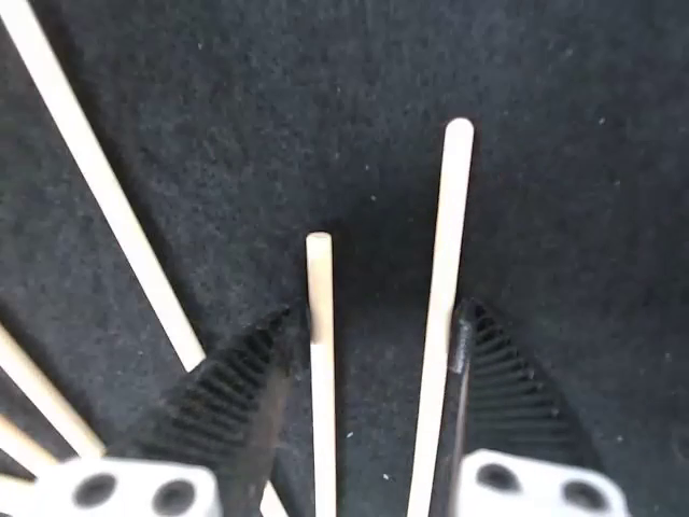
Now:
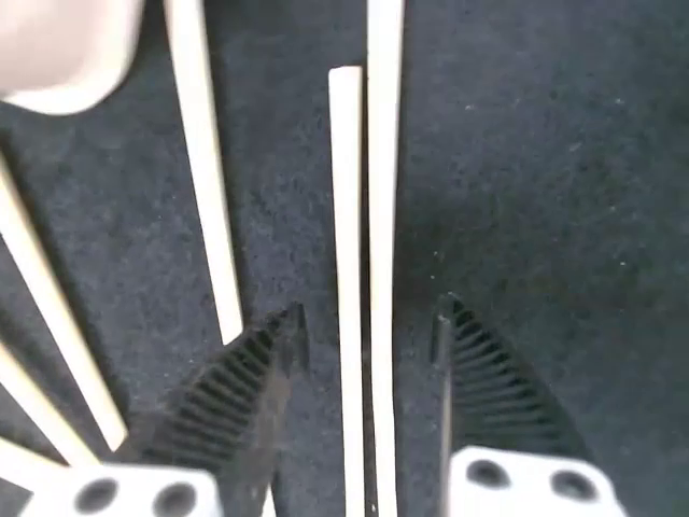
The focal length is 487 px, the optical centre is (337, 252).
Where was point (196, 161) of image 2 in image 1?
[66, 127]
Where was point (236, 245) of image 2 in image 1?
[144, 213]
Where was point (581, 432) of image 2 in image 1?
[608, 341]
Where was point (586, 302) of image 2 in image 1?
[567, 179]
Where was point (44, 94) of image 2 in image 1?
out of view
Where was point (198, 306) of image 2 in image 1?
[128, 291]
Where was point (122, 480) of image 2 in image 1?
on the gripper
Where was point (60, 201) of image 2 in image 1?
out of view
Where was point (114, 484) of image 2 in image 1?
on the gripper
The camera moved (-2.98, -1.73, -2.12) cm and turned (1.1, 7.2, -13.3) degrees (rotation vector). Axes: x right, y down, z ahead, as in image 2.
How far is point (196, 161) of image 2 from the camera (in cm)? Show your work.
Same point in image 1: (66, 127)
Lens distortion: small
With the camera's turn undone = (66, 127) rotated by (-1.1, -7.2, 13.3) degrees = (21, 57)
Shift in x = 21 - 196 = -175 px
Pixels from centre = 21 - 337 = -316 px
Depth = (focal length × move right - pixels from centre × move ahead) / shift = (487 × (-2.98) - (-316) × (-2.12)) / (-175) = (-1451.26 - 669.92) / (-175) = -2121.18 / (-175) = 12.1 cm
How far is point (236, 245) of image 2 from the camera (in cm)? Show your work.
Same point in image 1: (144, 213)
Lens distortion: small
With the camera's turn undone = (144, 213) rotated by (-1.1, -7.2, 13.3) degrees = (84, 167)
Shift in x = 84 - 236 = -152 px
Pixels from centre = 84 - 337 = -253 px
Depth = (focal length × move right - pixels from centre × move ahead) / shift = (487 × (-2.98) - (-253) × (-2.12)) / (-152) = (-1451.26 - 536.36) / (-152) = -1987.62 / (-152) = 13.1 cm
